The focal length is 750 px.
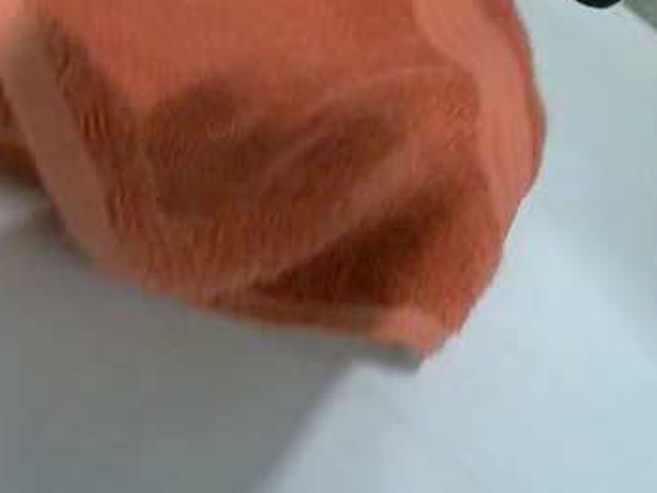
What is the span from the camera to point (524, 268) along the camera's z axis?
0.890 feet

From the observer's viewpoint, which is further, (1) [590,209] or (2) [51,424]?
(1) [590,209]

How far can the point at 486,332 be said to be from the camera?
0.236 meters

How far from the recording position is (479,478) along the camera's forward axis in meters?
0.195

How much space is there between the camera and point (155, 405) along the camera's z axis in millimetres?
158

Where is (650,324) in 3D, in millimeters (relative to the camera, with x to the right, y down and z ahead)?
(119, 29, 290)

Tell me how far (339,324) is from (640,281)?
163 millimetres

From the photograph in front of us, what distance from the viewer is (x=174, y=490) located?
14.9 centimetres

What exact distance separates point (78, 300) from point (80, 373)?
1.9 centimetres

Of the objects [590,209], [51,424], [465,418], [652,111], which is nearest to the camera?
[51,424]

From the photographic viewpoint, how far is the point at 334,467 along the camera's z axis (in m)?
0.173

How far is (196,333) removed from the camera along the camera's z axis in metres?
0.175

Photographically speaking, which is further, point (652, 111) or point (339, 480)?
point (652, 111)

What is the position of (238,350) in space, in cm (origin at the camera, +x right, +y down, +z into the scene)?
(-2.2, 2.5, 17.9)

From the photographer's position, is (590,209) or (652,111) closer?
(590,209)

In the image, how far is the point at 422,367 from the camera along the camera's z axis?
0.690 feet

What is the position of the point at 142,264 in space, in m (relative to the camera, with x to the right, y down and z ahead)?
(-0.045, 0.004, 0.175)

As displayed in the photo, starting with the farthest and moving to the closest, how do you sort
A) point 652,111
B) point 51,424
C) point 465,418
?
point 652,111
point 465,418
point 51,424

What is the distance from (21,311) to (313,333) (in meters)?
0.075

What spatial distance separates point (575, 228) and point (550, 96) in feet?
0.364

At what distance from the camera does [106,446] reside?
0.147 m

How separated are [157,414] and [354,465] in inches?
1.93

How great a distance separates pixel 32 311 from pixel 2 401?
2.2 cm
